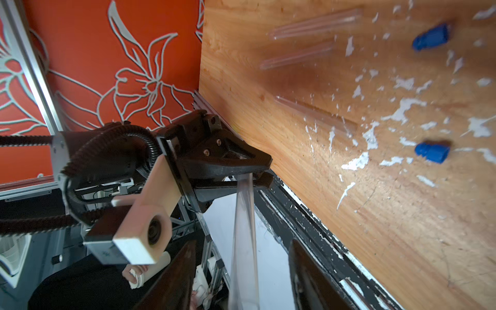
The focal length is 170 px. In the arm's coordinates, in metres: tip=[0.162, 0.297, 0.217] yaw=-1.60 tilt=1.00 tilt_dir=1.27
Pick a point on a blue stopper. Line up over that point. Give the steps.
Blue stopper: pixel (434, 152)
Spot straight below the gripper: (388, 174)
Offset right in the picture ≈ 0.034 m
Offset up in the picture ≈ 0.034 m
Picture right, in the arm's axes = (cos(yaw), sin(yaw)) = (cos(-1.60), sin(-1.60)) = (-0.029, -1.000)
Picture up, in the arm's axes = (-sin(yaw), cos(yaw)) = (1.000, -0.029)
Move = offset right × picture right + offset up × picture up = 0.034 × (-0.029, -1.000) + 0.034 × (1.000, -0.029) = (0.033, -0.035) m
Target = tip + move = (0.162, 0.297) + (0.033, -0.035) = (0.195, 0.262) m
Length of the move = √(0.033² + (-0.035)²) = 0.048 m
Already lined up (within 0.02 m)? 0.048 ≥ 0.02, so no
